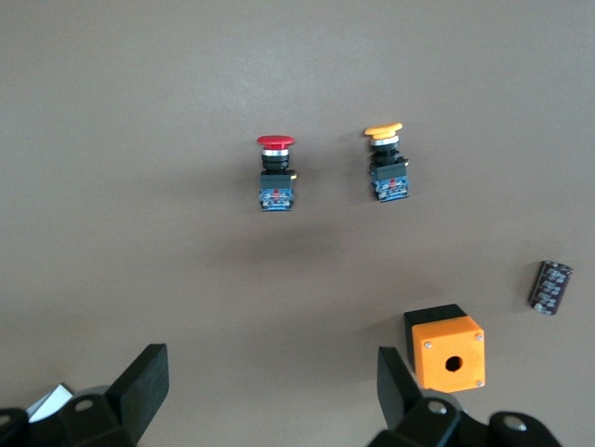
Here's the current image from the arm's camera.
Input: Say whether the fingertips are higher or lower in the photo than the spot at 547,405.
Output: higher
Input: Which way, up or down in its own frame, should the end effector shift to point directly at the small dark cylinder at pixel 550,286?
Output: down
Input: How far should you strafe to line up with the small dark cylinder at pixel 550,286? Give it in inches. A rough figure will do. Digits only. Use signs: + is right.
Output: 13
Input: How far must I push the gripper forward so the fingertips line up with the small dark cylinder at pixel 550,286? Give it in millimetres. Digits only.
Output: 267
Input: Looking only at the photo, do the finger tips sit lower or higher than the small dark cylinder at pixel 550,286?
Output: lower
